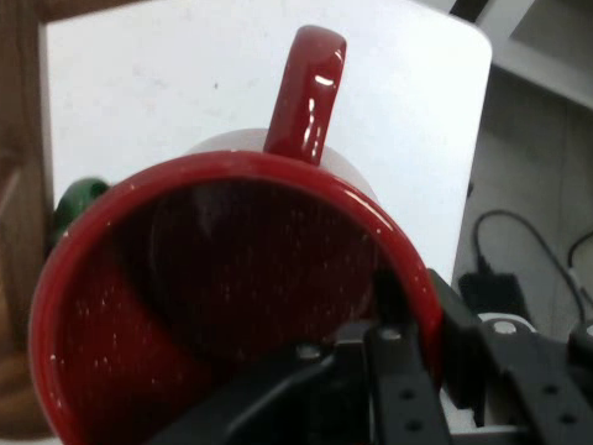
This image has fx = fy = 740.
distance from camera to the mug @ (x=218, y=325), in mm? 235 mm.
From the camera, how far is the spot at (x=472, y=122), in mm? 654 mm.
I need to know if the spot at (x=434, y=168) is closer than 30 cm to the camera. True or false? False.
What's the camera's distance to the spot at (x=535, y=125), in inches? 58.2 in.
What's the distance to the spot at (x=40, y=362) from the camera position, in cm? 17.1 cm.
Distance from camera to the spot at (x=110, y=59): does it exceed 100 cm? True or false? False.
